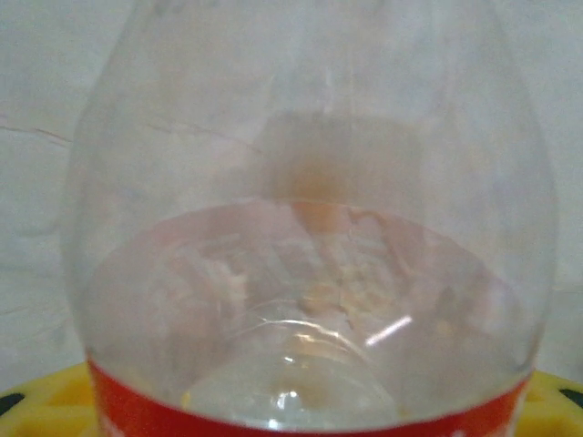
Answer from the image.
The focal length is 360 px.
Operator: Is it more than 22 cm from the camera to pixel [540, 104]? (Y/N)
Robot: N
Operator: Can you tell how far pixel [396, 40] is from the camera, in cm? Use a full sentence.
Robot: The estimated depth of pixel [396, 40] from the camera is 12.4 cm.
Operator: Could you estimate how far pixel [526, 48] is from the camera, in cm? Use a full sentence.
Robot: The range from the camera to pixel [526, 48] is 12.0 cm.
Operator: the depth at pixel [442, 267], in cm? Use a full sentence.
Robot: Pixel [442, 267] has a depth from the camera of 13.6 cm.
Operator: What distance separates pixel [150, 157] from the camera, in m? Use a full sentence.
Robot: Seen from the camera, pixel [150, 157] lies at a depth of 0.139 m.
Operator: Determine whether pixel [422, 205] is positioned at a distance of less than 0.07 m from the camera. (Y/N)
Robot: N
